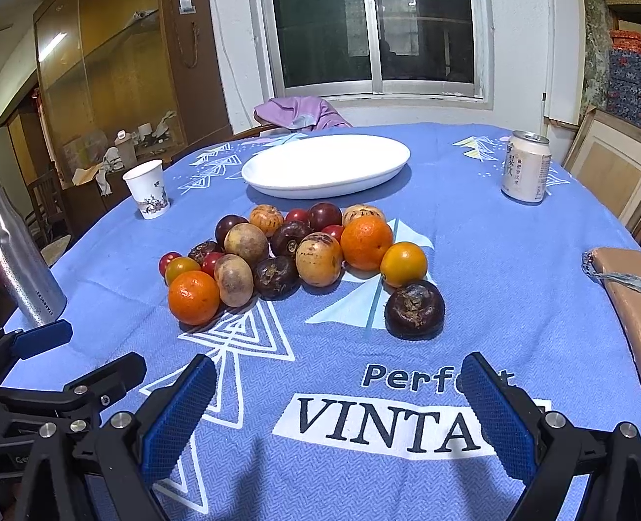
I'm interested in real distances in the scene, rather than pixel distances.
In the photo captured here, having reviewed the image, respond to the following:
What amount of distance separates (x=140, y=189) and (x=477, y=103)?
1469 mm

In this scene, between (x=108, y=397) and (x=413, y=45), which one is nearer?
(x=108, y=397)

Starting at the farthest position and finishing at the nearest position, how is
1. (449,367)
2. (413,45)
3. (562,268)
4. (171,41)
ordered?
1. (413,45)
2. (171,41)
3. (562,268)
4. (449,367)

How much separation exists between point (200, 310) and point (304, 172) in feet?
1.03

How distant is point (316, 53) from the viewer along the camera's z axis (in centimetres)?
136.9

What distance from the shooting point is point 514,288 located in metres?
0.22

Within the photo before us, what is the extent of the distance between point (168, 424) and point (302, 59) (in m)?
1.76

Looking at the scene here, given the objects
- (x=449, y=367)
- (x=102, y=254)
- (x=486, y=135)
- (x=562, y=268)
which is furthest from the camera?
(x=486, y=135)

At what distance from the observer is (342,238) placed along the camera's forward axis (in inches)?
10.27

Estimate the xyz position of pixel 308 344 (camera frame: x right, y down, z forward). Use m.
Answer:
(-0.009, 0.060, 0.212)

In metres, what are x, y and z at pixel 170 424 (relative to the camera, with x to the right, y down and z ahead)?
(-0.045, 0.047, 0.072)

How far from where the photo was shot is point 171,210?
46.1cm

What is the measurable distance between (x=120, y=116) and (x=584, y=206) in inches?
82.62

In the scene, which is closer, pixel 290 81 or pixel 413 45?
pixel 413 45

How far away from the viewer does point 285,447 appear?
0.14 m

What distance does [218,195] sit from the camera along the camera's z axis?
473 mm

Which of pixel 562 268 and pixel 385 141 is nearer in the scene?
pixel 562 268

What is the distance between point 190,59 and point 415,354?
1508 mm

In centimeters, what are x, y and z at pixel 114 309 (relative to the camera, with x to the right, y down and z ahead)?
(-22.7, 5.1, 27.5)

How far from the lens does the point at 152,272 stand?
322 mm

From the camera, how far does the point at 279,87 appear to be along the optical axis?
4.936 ft

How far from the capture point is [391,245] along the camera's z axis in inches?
10.08

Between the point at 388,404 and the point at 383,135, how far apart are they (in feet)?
1.92
